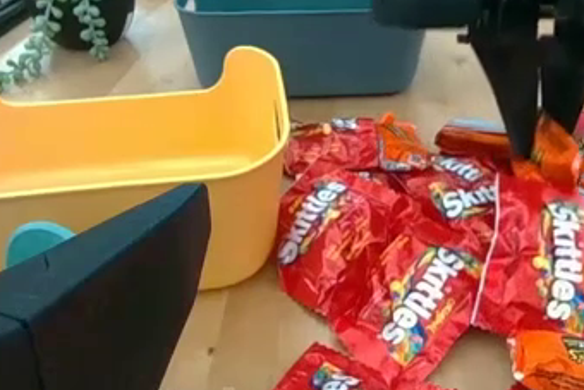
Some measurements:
Operator: If this photo were printed and then turned round through a full circle, which side would the red candy packet located at (399, 335) be on, left or right?
a: left
b: right
Robot: b: right
Operator: If this photo were placed immediately to the left of another photo, would the red candy packet located at (399, 335) be closer to the join than to this photo's outer edge?
a: yes
b: no
Robot: a: yes
